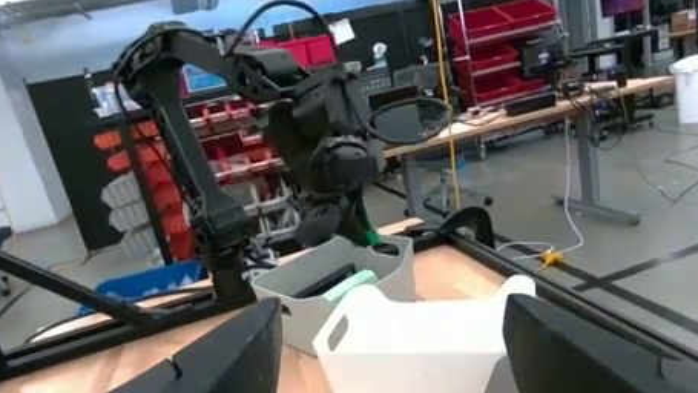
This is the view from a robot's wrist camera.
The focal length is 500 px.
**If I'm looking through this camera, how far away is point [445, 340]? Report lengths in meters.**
around 0.52 m

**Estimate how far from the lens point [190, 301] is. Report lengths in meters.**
around 0.79 m

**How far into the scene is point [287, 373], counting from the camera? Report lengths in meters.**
around 0.56 m

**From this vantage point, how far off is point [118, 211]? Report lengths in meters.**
around 2.84 m

